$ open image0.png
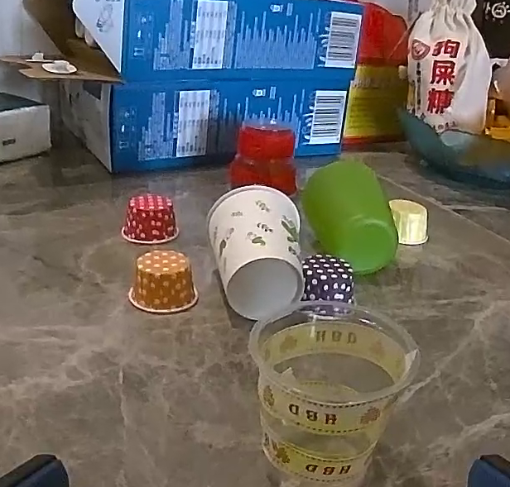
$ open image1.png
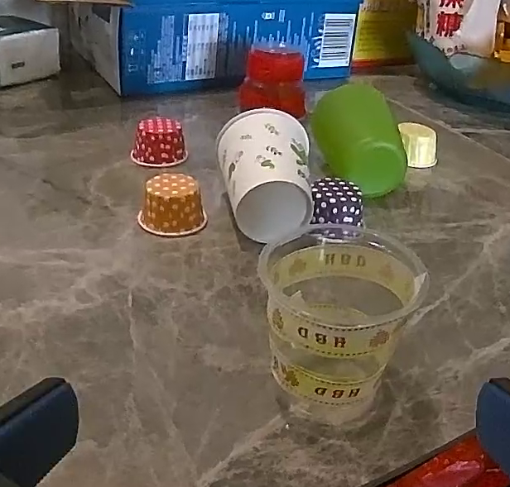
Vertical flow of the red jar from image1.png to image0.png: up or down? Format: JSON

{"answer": "down"}

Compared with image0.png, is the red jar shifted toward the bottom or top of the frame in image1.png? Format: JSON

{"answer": "top"}

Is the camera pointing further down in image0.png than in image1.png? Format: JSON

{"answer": "no"}

